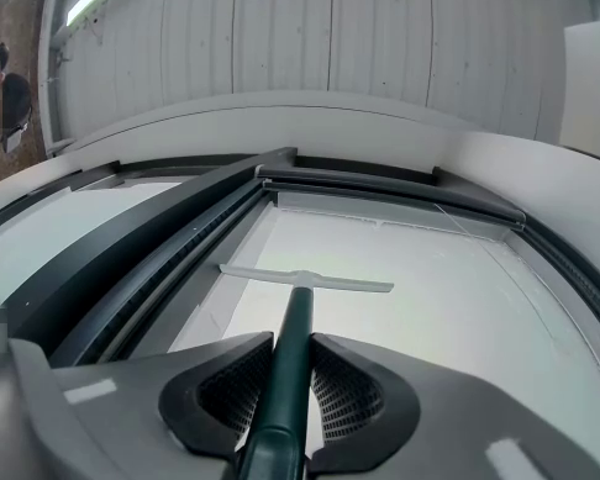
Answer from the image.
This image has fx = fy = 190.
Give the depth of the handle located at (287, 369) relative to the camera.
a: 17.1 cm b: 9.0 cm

b

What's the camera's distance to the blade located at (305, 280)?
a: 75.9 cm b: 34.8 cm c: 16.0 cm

c

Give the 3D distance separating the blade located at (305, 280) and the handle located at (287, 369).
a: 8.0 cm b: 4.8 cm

a

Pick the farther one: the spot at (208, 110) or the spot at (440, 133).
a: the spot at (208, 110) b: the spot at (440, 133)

a

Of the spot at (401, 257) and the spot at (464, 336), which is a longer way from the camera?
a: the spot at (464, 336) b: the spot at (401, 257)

b

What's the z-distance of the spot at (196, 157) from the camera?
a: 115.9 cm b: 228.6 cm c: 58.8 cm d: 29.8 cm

a

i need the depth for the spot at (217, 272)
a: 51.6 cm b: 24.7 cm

b

